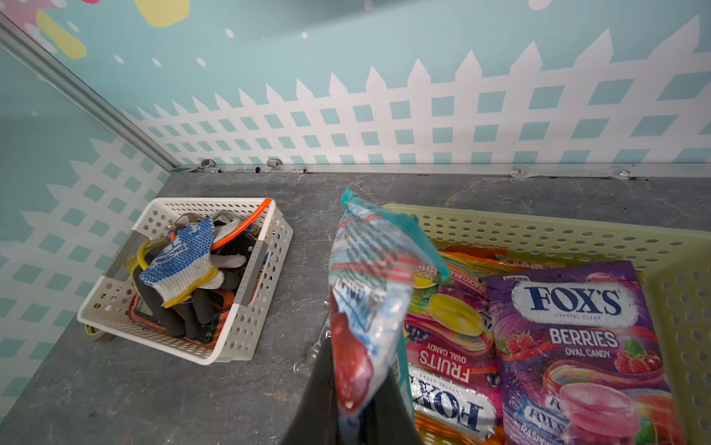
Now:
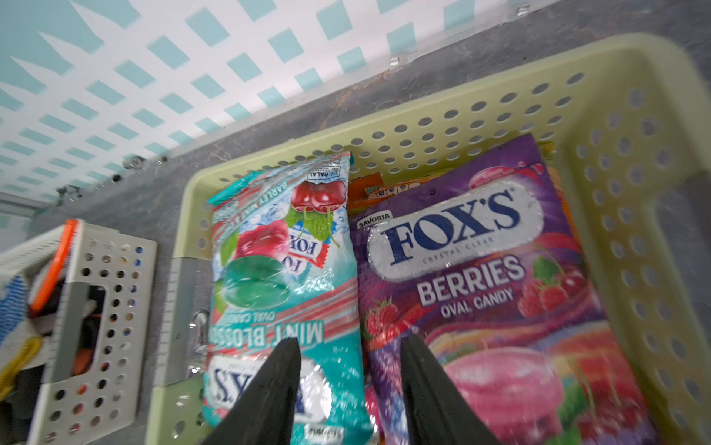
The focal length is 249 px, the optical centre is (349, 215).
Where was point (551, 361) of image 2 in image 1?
[634, 405]
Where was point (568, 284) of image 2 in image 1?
[649, 362]
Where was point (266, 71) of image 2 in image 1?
[416, 143]
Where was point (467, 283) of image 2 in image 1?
[582, 338]
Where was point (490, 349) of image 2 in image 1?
[595, 384]
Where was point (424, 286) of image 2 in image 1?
[554, 331]
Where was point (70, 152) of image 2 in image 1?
[236, 141]
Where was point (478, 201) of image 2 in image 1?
[595, 291]
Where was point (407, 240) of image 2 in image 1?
[545, 298]
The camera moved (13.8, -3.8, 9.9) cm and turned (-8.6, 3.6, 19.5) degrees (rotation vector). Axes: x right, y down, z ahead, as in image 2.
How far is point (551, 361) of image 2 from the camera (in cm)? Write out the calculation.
Match in image 1: (634, 405)
Lens distortion: small, but non-square pixels can throw off triangulation
Depth by eye ≈ 11.8 cm
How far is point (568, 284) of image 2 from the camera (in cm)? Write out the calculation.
Match in image 1: (649, 362)
Lens distortion: small, but non-square pixels can throw off triangulation
Depth by eye ≈ 12.4 cm
